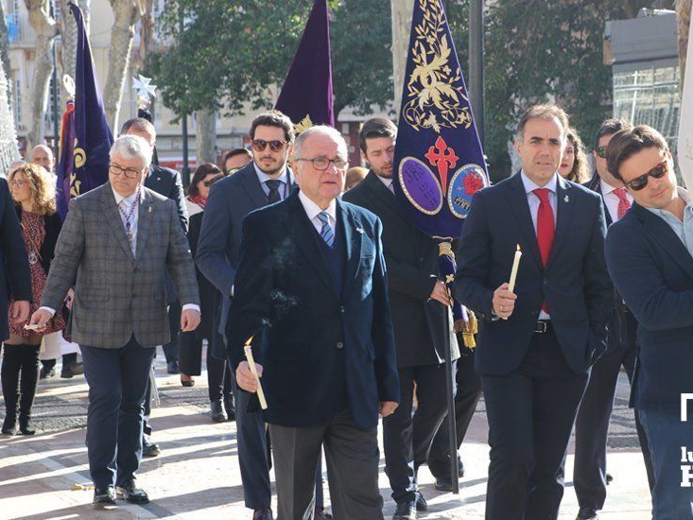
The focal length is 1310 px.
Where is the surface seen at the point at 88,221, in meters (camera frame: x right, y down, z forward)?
(-1.42, -0.21, 7.25)

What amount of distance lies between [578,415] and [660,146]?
2.12 metres

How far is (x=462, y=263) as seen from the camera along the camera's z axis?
5.80 m

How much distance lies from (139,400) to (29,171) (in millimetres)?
3236

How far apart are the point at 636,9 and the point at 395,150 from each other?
17422 millimetres

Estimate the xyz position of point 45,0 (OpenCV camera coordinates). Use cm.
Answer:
(-663, -572, 2899)

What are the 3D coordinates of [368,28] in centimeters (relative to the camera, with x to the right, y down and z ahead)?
(53, -559, 3162)

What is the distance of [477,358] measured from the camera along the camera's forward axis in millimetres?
5771

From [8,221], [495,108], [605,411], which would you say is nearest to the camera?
[605,411]

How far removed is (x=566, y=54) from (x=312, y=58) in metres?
16.8

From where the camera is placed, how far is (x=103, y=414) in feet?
23.3

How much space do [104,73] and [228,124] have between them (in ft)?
29.8

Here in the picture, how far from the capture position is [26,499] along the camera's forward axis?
291 inches

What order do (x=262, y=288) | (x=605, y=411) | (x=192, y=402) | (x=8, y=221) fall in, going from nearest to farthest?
(x=262, y=288), (x=605, y=411), (x=8, y=221), (x=192, y=402)

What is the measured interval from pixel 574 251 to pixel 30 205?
219 inches

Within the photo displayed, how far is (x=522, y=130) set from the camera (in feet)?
19.1

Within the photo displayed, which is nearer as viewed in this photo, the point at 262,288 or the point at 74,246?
the point at 262,288

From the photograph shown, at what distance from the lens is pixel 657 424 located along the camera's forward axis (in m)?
5.05

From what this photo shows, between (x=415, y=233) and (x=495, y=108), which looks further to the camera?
(x=495, y=108)

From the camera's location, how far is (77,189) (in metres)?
9.44

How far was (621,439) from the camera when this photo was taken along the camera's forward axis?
8924mm

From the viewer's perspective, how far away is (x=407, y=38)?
50.9ft
